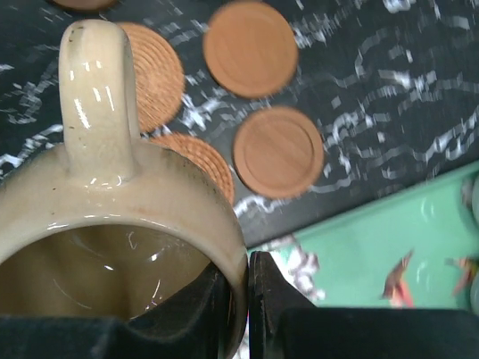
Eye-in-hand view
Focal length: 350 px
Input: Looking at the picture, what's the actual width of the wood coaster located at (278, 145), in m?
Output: 0.087 meters
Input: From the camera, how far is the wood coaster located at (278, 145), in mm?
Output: 341 millimeters
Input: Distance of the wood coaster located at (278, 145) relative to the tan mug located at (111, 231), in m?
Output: 0.210 meters
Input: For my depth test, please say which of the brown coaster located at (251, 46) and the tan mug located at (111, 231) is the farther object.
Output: The brown coaster
